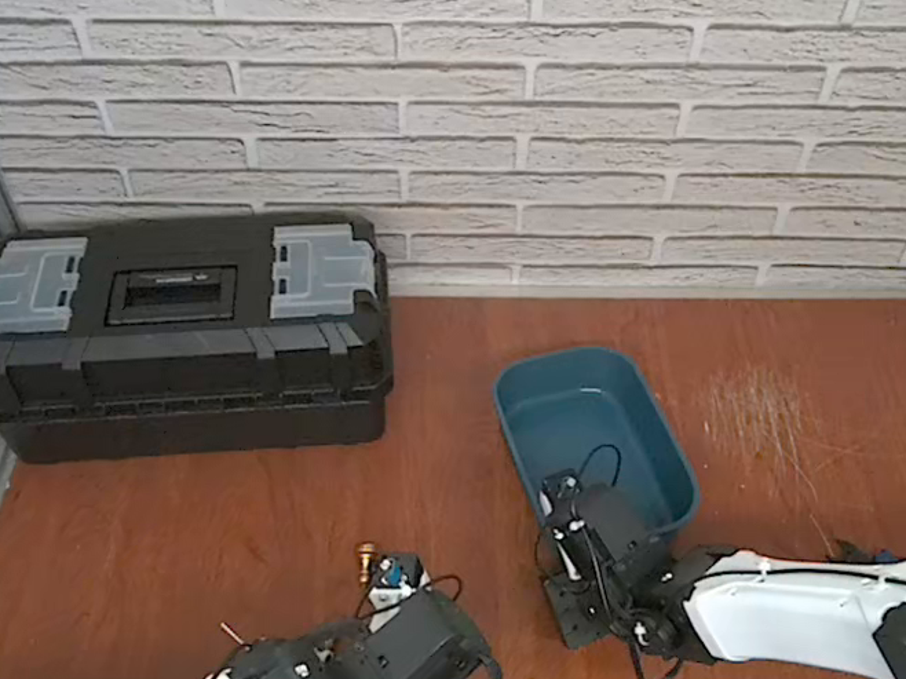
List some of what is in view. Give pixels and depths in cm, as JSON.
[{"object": "black toolbox grey latches", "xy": [216, 335], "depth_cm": 95.4}]
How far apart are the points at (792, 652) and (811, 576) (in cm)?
5.0
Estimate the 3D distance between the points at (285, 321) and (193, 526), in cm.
24.1
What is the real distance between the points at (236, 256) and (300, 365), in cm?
14.0
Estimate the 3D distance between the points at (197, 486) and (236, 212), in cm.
34.0
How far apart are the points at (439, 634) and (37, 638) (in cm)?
51.4
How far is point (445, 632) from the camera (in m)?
0.61
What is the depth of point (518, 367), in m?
1.07
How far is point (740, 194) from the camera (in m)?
1.16
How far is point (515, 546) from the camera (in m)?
1.01
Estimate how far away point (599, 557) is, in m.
0.77
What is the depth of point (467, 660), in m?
0.63
